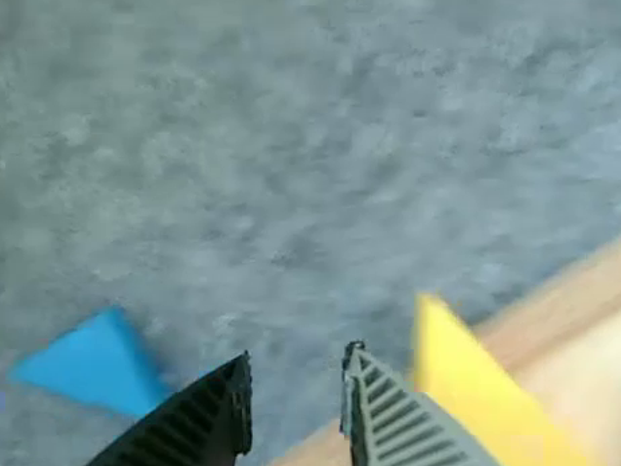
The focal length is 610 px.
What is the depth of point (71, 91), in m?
0.153
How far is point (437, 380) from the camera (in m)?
0.119
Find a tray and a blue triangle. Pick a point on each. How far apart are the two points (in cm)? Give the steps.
Tray: at (609, 277), depth ≈ 12.6 cm
Blue triangle: at (97, 367), depth ≈ 15.4 cm
Offset in the image plane ≈ 11.7 cm
Depth offset = 15.4 − 12.6 = 2.8 cm
Distance = √(offset in the image plane² + depth offset²) = √(11.7² + 2.8²) = 12.0 cm
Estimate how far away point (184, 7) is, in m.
0.144
